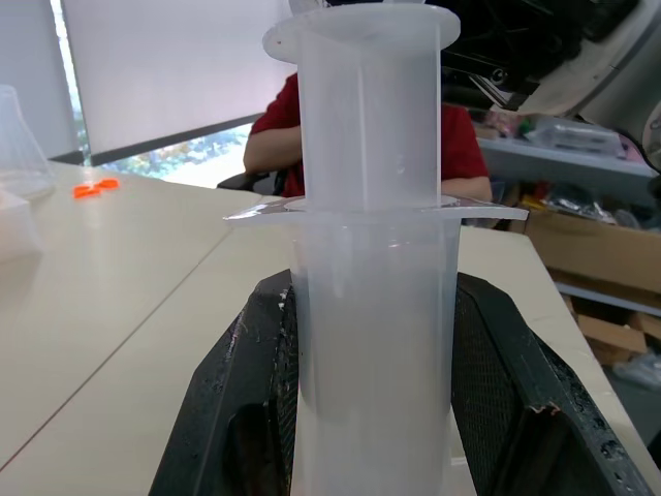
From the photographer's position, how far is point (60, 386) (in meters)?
0.264

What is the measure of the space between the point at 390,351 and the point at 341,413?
1.8cm

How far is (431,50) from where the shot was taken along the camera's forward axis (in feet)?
0.253

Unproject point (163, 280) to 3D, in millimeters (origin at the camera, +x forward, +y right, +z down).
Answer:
(381, -157, 29)

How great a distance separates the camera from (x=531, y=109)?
0.169 metres

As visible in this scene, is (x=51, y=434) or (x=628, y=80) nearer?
(x=628, y=80)

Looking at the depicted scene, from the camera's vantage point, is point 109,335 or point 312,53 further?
point 109,335

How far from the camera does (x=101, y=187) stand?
22.87 inches

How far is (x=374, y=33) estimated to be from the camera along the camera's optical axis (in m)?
0.074

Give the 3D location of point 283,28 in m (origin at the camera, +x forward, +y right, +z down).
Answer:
(0.080, -0.009, -0.044)

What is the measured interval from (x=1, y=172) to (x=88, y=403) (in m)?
0.385

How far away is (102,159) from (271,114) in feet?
1.307

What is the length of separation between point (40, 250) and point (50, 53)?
1.845 ft

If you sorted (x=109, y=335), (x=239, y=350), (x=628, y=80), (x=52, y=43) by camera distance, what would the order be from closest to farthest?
(x=239, y=350) < (x=628, y=80) < (x=109, y=335) < (x=52, y=43)

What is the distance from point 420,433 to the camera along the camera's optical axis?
86 mm

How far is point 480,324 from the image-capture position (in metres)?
0.072

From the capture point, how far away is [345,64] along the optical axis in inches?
2.99

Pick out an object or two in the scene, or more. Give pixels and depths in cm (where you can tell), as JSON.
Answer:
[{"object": "red shirt", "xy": [465, 133]}, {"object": "syringe barrel", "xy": [374, 311], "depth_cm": 7.8}]
